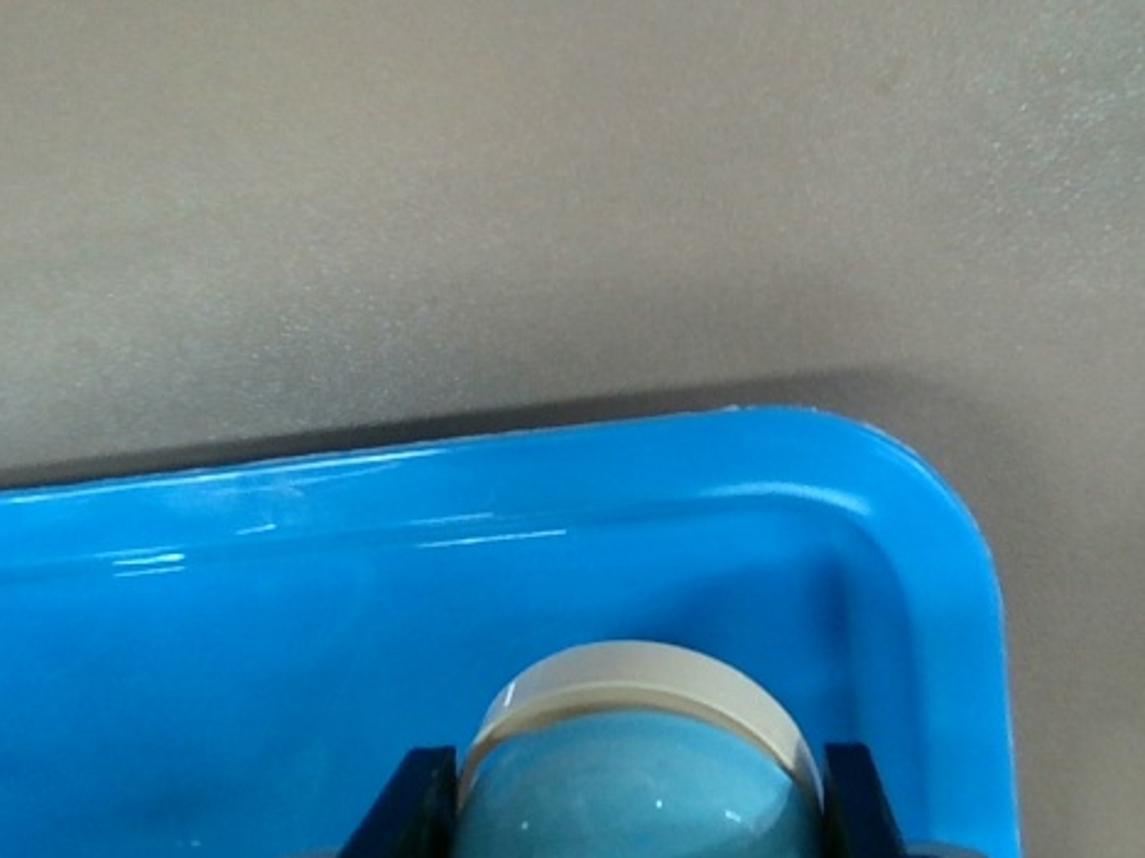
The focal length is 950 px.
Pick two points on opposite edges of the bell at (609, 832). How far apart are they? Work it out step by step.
Actual size ≈ 5.3 cm
Edges: (454, 832), (822, 832)
Size in the image = 822 − 454 = 368 px
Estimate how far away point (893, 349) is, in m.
0.18
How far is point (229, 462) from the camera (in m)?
0.20
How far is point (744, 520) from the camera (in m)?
0.18
